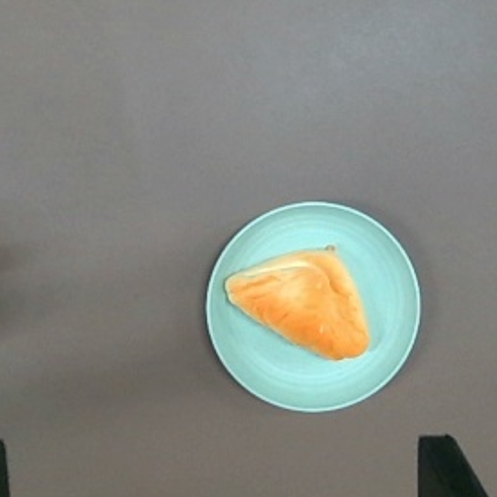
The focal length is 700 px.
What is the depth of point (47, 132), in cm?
65.6
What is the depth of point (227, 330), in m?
0.653
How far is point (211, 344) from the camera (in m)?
0.672
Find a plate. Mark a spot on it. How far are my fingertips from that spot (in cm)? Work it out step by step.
Where the fingertips would meet: pixel (220, 432), depth ≈ 15.5 cm
Plate: pixel (289, 377), depth ≈ 66.0 cm
Ahead = object depth - fingertip depth = 66.0 - 15.5 = 50.5 cm
Right of the fingertips ≈ 3.4 cm
Down from the fingertips ≈ 12.1 cm
Distance = √(ahead² + right² + down²) = √(50.5² + 3.4² + 12.1²) = 52.0 cm
